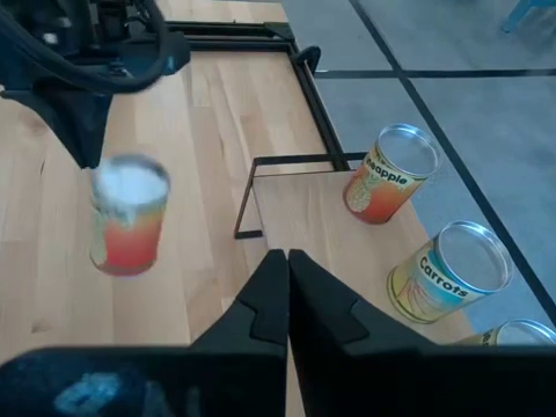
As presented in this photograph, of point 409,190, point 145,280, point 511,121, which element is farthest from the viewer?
point 511,121

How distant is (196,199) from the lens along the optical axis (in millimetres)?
587

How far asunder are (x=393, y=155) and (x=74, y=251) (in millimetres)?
425

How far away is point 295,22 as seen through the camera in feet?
7.94

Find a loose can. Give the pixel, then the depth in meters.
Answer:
[127, 220], 0.296 meters

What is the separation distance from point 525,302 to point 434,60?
1.60 m

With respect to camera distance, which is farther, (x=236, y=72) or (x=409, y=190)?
(x=236, y=72)

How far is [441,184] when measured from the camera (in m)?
1.91

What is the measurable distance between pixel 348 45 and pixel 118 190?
2403mm

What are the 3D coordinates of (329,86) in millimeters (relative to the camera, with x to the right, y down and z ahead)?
(285, -688, 2140)

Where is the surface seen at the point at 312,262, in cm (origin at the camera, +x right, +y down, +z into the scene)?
(0.8, 1.4, 9.6)

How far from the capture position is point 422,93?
229.0 cm

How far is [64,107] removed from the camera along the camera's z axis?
10.40 inches

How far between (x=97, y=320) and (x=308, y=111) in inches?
20.90

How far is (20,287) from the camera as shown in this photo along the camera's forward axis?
45.4 centimetres

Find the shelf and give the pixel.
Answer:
(301, 202)

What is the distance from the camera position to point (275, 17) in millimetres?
899

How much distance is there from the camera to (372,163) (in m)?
0.40

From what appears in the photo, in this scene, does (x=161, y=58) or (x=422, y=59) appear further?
(x=422, y=59)
